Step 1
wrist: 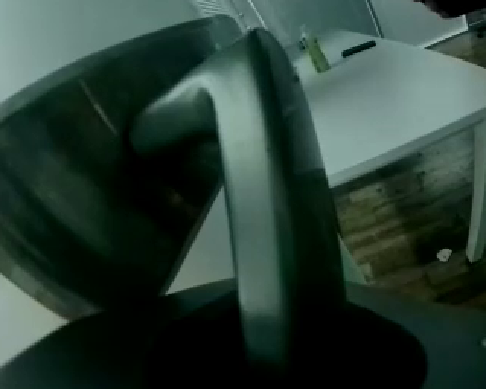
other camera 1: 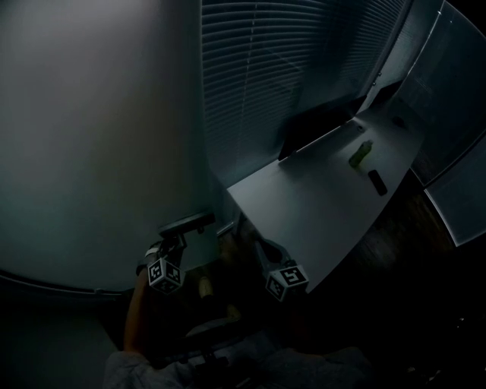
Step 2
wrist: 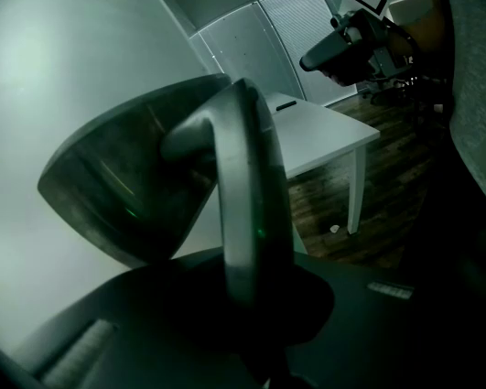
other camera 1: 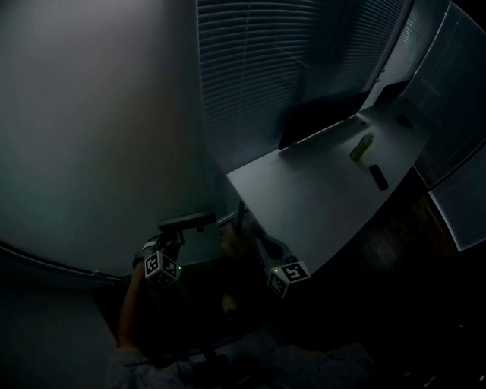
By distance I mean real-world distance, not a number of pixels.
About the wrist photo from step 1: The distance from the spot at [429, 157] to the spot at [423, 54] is 759 mm.
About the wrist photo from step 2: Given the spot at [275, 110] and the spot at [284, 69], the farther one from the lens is the spot at [284, 69].
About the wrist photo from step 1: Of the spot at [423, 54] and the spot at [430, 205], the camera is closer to the spot at [423, 54].
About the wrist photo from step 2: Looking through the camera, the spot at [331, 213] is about 898 mm away.
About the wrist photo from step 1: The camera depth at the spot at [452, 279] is 611 mm.
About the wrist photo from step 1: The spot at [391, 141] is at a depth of 357 mm.
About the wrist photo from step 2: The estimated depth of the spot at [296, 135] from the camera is 517 mm.
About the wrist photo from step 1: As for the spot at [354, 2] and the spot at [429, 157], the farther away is the spot at [354, 2].
